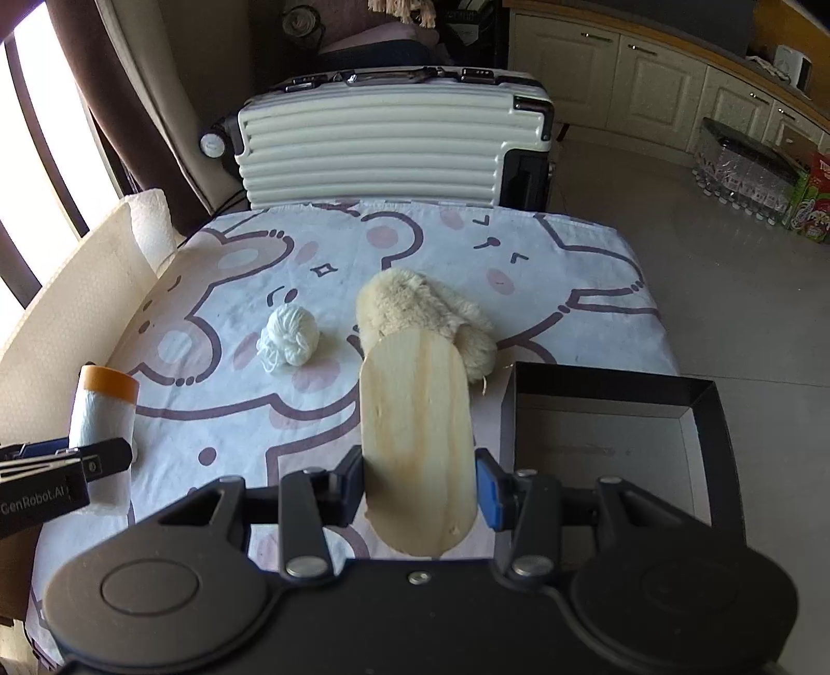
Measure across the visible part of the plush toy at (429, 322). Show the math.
Physical size: about 13.9 cm
Endpoints: (356, 302), (494, 341)
Size in the image = sqrt((494 - 356)^2 + (341 - 302)^2) = 143 px
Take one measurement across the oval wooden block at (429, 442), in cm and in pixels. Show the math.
Physical size: about 3.8 cm
Endpoints: (362, 446), (472, 440)
Size in the image = sqrt((472 - 362)^2 + (446 - 440)^2) = 110 px
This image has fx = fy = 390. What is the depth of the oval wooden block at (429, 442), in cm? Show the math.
Depth = focal length * physical size / size in the image = 390 * 3.8 / 110 = 13.5 cm
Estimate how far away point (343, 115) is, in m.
0.46
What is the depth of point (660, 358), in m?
0.38
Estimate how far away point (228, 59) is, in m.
0.51
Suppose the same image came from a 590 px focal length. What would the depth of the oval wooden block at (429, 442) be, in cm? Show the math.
Depth = focal length * physical size / size in the image = 590 * 3.8 / 110 = 20.4 cm
